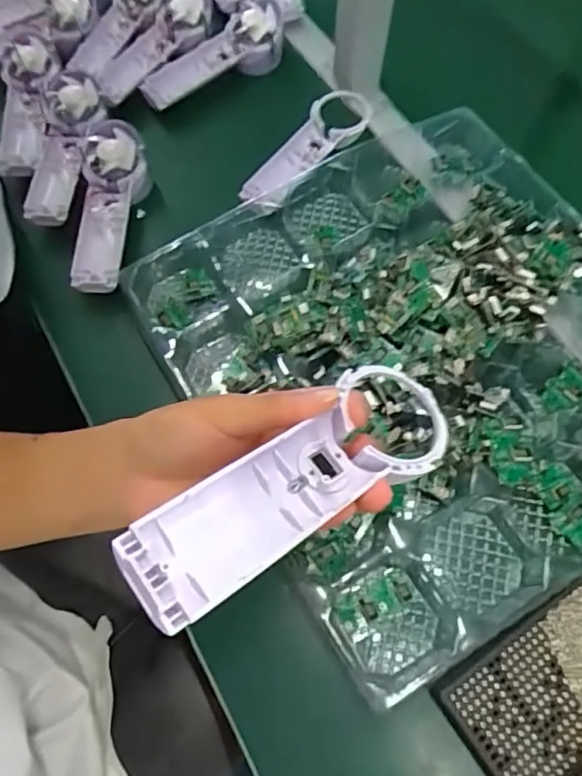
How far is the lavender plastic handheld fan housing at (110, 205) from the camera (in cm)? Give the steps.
Edges: (121, 120), (103, 293)
Actual span ≈ 16.4 cm
Span in pixels = √((121 − 103)² + (293 − 120)²) = 174 px
Focal length ≈ 560 px
Depth = focal length × actual span ÷ span in pixels = 560 × 16.4 ÷ 174 = 52.8 cm
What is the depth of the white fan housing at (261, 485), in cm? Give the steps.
Edges: (128, 587), (430, 394)
Actual span ≈ 16.0 cm
Span in pixels = √((430 − 128)² + (587 − 394)²) = 358 px
Depth = focal length × actual span ÷ span in pixels = 560 × 16.0 ÷ 358 = 25.0 cm
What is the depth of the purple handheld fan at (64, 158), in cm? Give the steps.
Edges: (81, 71), (54, 226)
Actual span ≈ 15.8 cm
Span in pixels = √((81 − 54)² + (226 − 71)²) = 157 px
Depth = focal length × actual span ÷ span in pixels = 560 × 15.8 ÷ 157 = 56.4 cm
